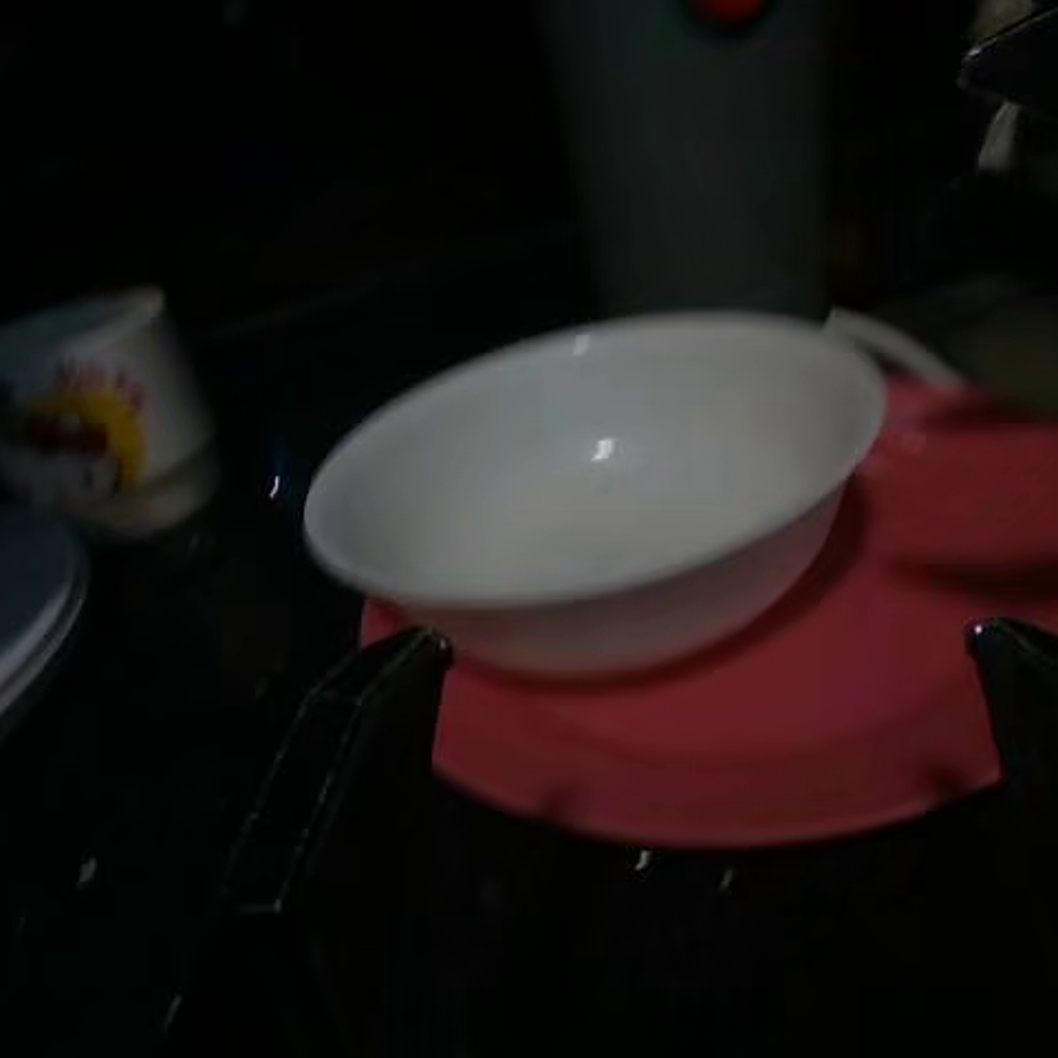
Does the bowl fit in 20 cm of space side to side?
yes

Report the depth value at the bowl. In centimeters, please.
27.9

